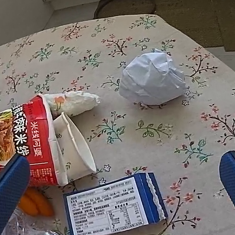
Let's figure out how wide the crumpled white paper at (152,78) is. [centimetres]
Somewhere near 7.9 cm.
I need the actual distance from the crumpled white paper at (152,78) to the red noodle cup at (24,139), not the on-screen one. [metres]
Roughly 0.158 m in a straight line.
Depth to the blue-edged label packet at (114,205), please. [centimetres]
About 21.9 cm from the camera.
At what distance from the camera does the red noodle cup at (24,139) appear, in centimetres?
22.9 cm or so.
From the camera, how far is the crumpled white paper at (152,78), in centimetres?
26.7 cm, roughly.
